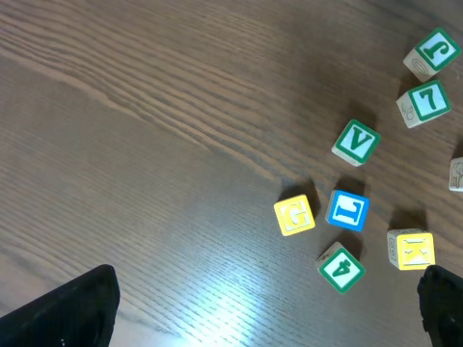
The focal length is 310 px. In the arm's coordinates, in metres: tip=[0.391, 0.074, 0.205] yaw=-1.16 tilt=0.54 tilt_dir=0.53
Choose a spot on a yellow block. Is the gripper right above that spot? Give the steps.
Yellow block: pixel (292, 208)
Going straight down, the gripper lands at: (278, 228)
Offset right in the picture ~ 0.013 m
Offset up in the picture ~ 0.017 m
Picture right, in the arm's axes = (cos(yaw), sin(yaw)) = (cos(-1.16), sin(-1.16)) = (0.399, -0.917)
Picture up, in the arm's axes = (-sin(yaw), cos(yaw)) = (0.917, 0.399)
Move = offset right * picture right + offset up * picture up = 0.013 * (0.399, -0.917) + 0.017 * (0.917, 0.399) = (0.021, -0.005) m
New position = tip + move = (0.391, 0.074) + (0.021, -0.005) = (0.412, 0.069) m
Distance to move = sqrt(0.021**2 + (-0.005)**2) = 0.022 m
Lined up (within 0.02 m)? 0.022 >= 0.02, so no
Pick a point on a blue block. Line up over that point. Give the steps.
Blue block: pixel (347, 208)
Going straight down, the gripper lands at: (278, 228)
Offset right in the picture ~ 0.060 m
Offset up in the picture ~ 0.018 m
Picture right, in the arm's axes = (cos(yaw), sin(yaw)) = (cos(-1.16), sin(-1.16)) = (0.399, -0.917)
Picture up, in the arm's axes = (-sin(yaw), cos(yaw)) = (0.917, 0.399)
Move = offset right * picture right + offset up * picture up = 0.060 * (0.399, -0.917) + 0.018 * (0.917, 0.399) = (0.040, -0.048) m
New position = tip + move = (0.391, 0.074) + (0.040, -0.048) = (0.431, 0.026) m
Distance to move = sqrt(0.040**2 + (-0.048)**2) = 0.062 m
Lined up before the move (within 0.02 m)? 0.062 >= 0.02, so no
